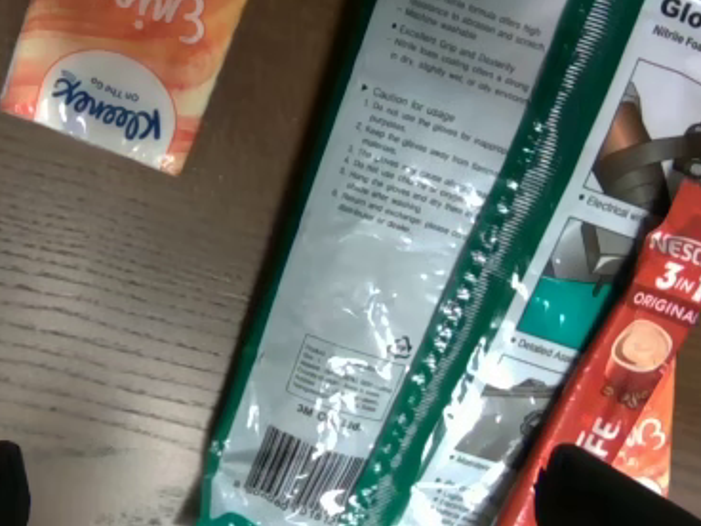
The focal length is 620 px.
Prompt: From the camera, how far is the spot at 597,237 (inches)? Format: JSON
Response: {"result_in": 7.7}

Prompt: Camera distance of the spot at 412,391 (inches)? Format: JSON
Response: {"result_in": 8.2}

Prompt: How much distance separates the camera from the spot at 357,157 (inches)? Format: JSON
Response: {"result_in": 7.3}

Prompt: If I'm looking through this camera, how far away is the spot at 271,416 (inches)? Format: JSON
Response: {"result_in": 8.3}

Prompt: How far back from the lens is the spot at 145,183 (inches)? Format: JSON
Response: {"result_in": 7.6}

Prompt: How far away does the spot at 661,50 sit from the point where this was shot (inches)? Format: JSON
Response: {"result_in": 7.3}

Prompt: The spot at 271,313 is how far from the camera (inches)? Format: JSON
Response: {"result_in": 7.9}

